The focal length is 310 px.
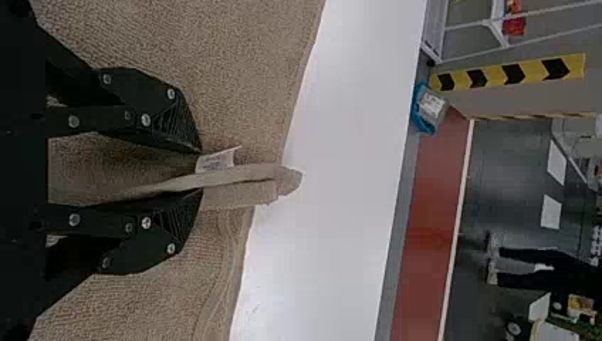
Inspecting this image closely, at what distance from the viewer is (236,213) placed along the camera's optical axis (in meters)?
0.233

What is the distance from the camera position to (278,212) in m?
0.271

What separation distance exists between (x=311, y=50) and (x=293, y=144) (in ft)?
0.273

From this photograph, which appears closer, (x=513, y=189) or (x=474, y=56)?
(x=474, y=56)

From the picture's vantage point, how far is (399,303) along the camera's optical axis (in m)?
2.086

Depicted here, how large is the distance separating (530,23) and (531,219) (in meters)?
4.307

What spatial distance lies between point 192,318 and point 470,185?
10.114 feet

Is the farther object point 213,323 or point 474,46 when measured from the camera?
point 474,46

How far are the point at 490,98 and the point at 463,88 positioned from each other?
0.274 meters

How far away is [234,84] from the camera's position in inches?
8.74

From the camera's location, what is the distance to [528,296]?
5.096 metres

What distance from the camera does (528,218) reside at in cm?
470.0

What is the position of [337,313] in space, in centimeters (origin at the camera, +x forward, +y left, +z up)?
(33.6, -3.4, -15.7)

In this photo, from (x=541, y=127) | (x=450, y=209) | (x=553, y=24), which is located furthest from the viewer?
(x=541, y=127)

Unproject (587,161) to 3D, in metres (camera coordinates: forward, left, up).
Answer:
(8.351, -7.690, 0.218)

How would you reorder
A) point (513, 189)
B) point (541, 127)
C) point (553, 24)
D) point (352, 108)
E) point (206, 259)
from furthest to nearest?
point (541, 127), point (513, 189), point (553, 24), point (352, 108), point (206, 259)

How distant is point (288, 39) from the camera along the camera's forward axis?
0.249m

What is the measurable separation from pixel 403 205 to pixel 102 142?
2005 mm

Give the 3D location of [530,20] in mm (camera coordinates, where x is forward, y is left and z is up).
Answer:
(1664, -1224, 810)

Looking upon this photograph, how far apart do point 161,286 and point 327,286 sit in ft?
0.568

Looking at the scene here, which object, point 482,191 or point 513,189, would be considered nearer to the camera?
point 482,191

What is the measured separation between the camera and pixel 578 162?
7787 millimetres

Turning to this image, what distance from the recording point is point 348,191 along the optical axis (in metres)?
0.333
